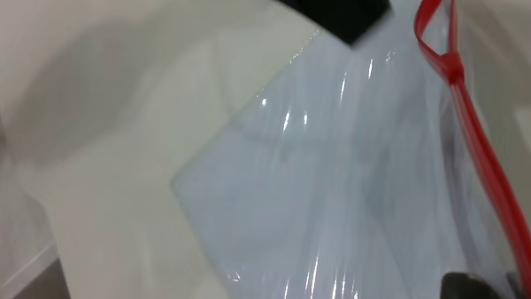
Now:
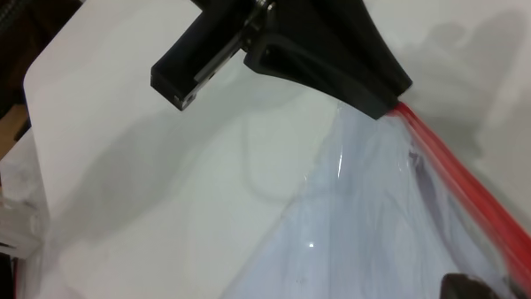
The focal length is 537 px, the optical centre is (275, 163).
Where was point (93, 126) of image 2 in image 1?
[45, 16]
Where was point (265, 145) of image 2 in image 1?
[244, 44]
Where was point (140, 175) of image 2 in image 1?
[100, 73]
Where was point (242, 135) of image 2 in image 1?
[218, 32]
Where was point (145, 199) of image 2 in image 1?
[107, 100]
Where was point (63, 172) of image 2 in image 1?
[13, 66]
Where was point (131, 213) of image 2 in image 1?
[91, 115]
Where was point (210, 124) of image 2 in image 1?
[180, 17]
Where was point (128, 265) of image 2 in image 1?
[90, 172]
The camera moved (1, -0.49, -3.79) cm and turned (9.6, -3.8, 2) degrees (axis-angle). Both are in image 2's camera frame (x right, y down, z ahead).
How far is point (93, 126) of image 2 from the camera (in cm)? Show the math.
In image 1: (45, 16)
Lens distortion: small
Corrected for the turn = (45, 16) rotated by (-9.6, 3.8, -2) degrees = (89, 119)
Shift in y = 119 - 126 = -7 px, too small to triangulate
Estimated depth ≈ 62.4 cm
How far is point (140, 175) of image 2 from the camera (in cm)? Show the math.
In image 1: (100, 73)
Lens distortion: small
Corrected for the turn = (100, 73) rotated by (-9.6, 3.8, -2) degrees = (139, 170)
Shift in y = 170 - 175 = -5 px, too small to triangulate
Estimated depth ≈ 53.6 cm
